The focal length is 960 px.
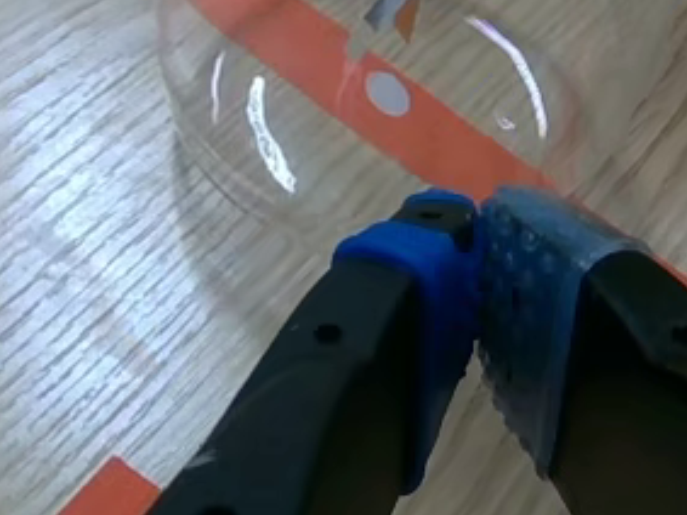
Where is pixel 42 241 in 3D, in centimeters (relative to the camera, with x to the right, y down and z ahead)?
(-5.7, -0.3, 18.6)

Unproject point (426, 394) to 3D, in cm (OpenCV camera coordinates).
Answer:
(1.0, 1.6, 11.5)

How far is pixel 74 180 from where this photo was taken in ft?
0.636

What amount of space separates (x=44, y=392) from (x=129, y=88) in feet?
0.229

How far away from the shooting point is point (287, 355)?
0.296 ft

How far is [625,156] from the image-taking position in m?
0.214

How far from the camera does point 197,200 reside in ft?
0.640

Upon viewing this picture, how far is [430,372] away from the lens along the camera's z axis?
0.115 metres

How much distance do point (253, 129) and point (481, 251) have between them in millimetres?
59

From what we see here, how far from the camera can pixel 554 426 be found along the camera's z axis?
0.366ft

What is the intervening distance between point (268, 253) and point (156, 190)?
0.026 metres

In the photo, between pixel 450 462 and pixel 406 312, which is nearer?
pixel 406 312

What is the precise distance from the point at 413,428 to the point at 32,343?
90mm

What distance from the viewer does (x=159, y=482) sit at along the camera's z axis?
6.53 inches

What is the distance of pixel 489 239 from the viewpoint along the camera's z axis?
0.401 feet

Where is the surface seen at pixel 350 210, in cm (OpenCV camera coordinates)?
(0.1, -0.9, 17.4)

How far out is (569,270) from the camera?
4.06 inches

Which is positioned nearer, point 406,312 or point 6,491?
point 406,312

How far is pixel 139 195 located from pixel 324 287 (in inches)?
3.96

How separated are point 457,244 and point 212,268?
81mm
